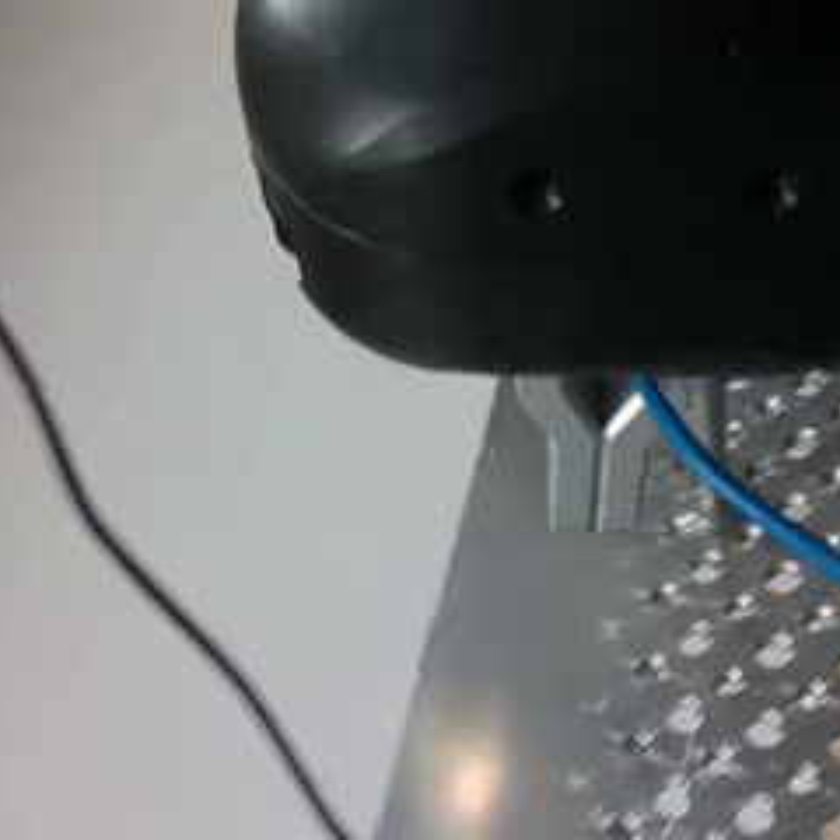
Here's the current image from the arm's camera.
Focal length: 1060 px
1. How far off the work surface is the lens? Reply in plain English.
The camera is at 27.4 cm.
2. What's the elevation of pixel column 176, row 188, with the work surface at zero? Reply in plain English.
It's 0.0 cm up.
